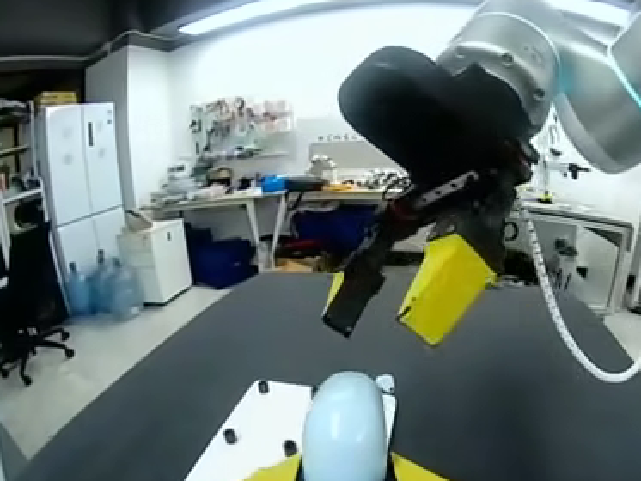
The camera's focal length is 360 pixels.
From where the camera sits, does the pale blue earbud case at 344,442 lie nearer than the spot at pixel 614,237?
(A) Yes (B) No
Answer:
A
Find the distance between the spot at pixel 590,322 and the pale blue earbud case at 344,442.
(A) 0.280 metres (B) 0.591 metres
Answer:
B
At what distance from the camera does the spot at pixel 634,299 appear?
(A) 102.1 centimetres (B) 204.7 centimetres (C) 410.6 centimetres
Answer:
B
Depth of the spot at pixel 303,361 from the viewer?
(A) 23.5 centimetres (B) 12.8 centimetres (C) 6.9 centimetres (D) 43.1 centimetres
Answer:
D
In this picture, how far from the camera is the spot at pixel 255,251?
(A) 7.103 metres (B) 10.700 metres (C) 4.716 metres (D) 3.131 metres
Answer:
D
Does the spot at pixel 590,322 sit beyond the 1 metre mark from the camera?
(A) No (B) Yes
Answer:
A
